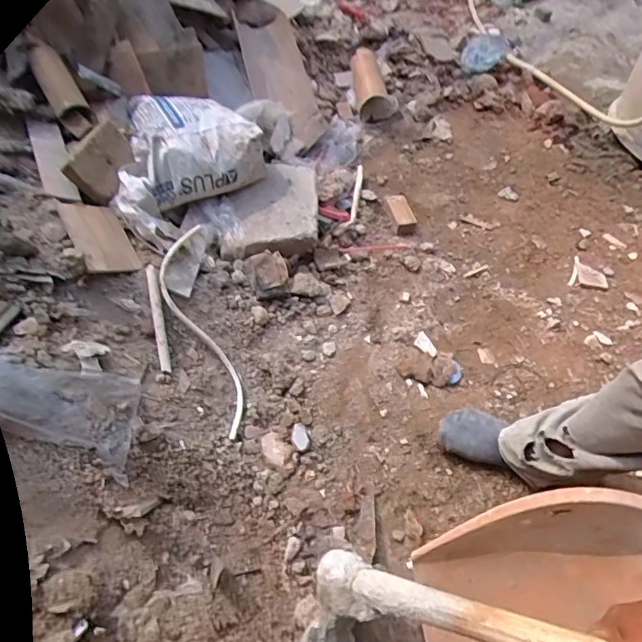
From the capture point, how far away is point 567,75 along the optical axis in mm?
1568

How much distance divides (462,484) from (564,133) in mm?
1109

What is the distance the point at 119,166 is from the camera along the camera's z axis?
850mm

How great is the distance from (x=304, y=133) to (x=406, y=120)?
356mm

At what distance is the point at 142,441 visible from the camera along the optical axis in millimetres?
715

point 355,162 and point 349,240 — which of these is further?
point 355,162

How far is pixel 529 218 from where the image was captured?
50.37 inches

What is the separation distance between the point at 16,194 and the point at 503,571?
1.00m

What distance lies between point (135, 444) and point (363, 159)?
97.6cm

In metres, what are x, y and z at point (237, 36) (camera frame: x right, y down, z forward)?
(-0.205, -0.700, 1.211)

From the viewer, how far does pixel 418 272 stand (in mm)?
1128

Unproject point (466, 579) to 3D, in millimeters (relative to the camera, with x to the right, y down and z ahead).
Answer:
(222, 394, 748)

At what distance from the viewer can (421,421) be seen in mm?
893

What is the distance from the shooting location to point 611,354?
99.1cm

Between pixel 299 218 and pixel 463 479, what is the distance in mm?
594

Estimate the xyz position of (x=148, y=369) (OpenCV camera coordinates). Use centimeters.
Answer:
(-27.8, 7.8, 79.0)

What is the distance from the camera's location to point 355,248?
112.1 cm

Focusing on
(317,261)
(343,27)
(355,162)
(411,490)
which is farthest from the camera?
(343,27)

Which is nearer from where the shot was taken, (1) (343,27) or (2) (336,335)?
(2) (336,335)

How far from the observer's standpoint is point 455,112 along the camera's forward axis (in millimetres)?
1483

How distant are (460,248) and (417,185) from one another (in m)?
0.23

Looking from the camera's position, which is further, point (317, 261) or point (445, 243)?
point (445, 243)

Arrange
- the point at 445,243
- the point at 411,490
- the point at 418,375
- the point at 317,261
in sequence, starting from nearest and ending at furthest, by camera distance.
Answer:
the point at 411,490, the point at 418,375, the point at 317,261, the point at 445,243
